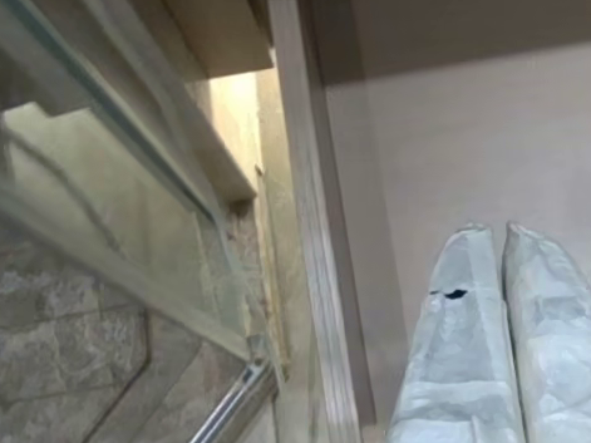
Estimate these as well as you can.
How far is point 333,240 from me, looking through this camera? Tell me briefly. From the lens, point 333,240 is about 19.5 in away.
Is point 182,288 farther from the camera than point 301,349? no
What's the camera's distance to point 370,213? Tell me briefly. From the lens, point 370,213 is about 23.7 in away.
